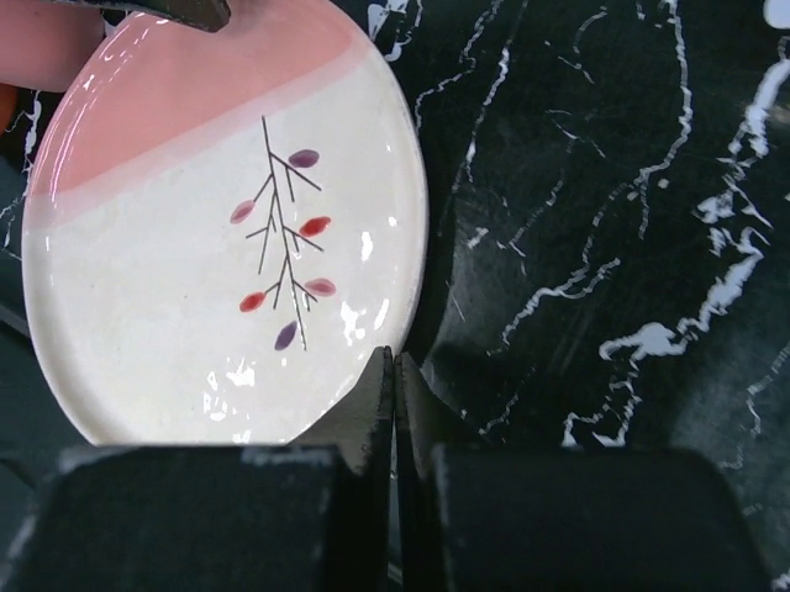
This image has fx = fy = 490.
**How far is it from the fingertips to the pink-and-cream plate at (226, 209) in metres? Digits only.**
0.100

